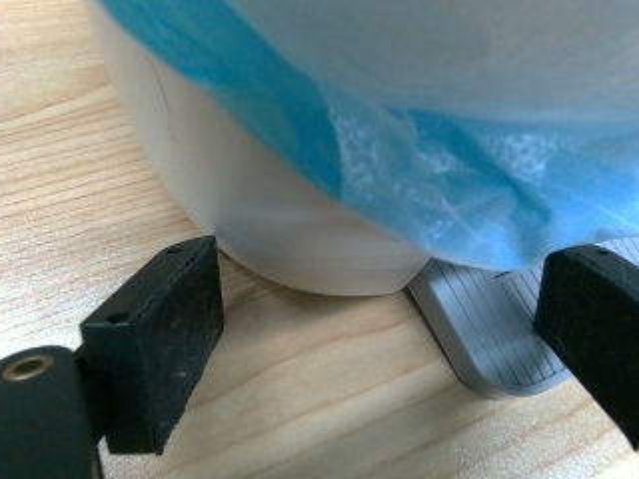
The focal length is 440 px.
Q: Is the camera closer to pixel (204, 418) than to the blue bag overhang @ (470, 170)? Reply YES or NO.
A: NO.
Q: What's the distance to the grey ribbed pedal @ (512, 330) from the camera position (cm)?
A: Roughly 10.1 centimetres.
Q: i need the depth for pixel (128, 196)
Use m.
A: Roughly 0.119 metres.
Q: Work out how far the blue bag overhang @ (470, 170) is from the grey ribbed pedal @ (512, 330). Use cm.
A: Roughly 6.8 centimetres.
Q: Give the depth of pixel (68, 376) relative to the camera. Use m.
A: Roughly 0.056 metres.
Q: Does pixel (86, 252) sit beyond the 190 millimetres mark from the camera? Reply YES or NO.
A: NO.
